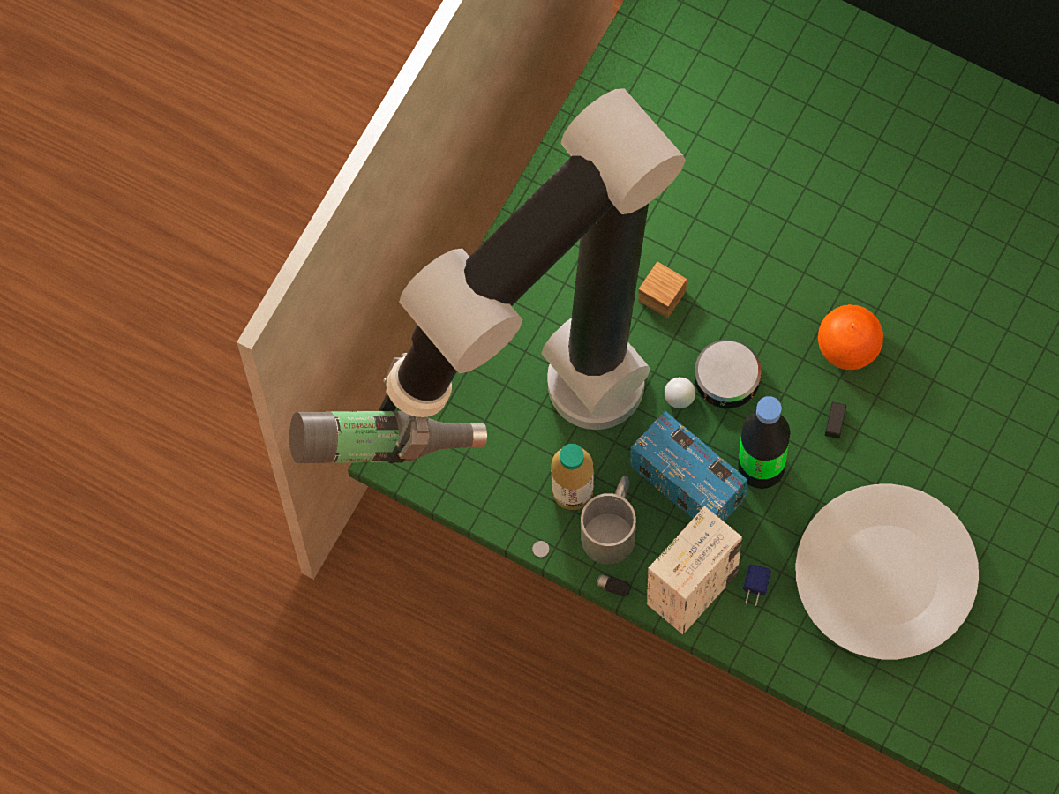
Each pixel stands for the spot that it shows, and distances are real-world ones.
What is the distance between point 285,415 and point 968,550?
884 mm

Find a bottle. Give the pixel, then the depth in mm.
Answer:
(764,445), 4549 mm

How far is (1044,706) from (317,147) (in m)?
1.556

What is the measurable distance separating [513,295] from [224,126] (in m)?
1.576

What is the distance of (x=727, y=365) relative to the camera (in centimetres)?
471.3

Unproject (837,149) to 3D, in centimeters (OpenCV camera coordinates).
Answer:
(40.4, -32.6, 484.5)

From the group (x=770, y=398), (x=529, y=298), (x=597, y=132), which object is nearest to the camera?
(x=597, y=132)

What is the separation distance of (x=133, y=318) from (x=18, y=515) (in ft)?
1.128

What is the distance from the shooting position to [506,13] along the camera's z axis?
4.788m

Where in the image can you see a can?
(727, 373)

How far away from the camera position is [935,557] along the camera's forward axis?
15.277ft

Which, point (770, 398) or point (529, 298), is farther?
point (529, 298)

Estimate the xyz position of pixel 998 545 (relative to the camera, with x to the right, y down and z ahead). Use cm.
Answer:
(59.4, 18.8, 466.4)

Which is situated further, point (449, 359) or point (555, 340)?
point (555, 340)

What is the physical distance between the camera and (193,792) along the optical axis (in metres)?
5.233

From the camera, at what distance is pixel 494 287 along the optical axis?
407.1 centimetres

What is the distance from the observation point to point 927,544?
4662mm

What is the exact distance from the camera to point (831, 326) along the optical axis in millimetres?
4690

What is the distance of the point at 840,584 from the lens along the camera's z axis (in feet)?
15.248
